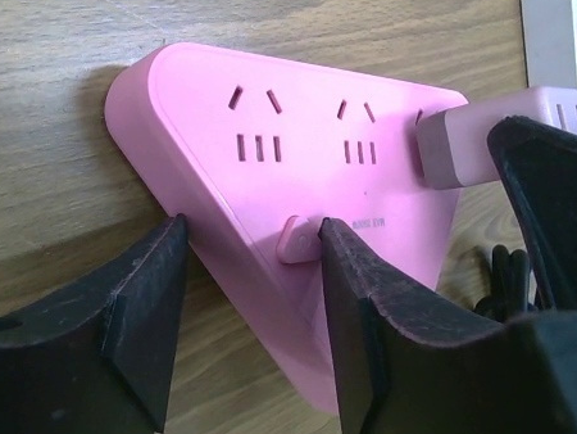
Prompt: What distance is the socket block seen at (x=260, y=147) from the robot's fingertips?
A: 2 inches
B: 4 inches
C: 1 inch
D: 3 inches
Response: C

Prompt: Report fingertip-to-plug seen at (x=457, y=159) range.
A: 3 inches
B: 5 inches
Response: A

